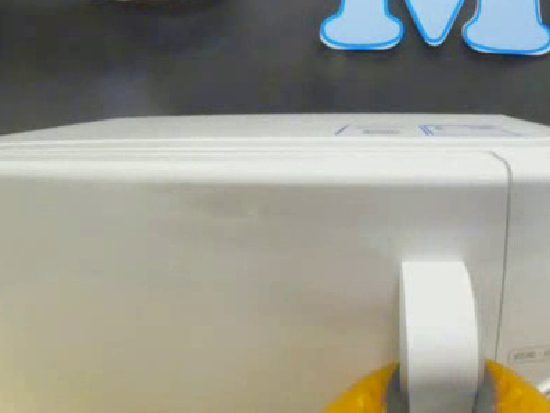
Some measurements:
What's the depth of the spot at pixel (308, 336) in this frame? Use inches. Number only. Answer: 6.0
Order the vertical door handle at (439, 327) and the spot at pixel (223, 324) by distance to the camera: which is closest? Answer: vertical door handle at (439, 327)
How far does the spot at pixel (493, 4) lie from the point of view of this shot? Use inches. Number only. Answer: 20.6
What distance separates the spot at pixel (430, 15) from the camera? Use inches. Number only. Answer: 21.3
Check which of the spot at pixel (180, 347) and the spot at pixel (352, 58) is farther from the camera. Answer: spot at pixel (352, 58)
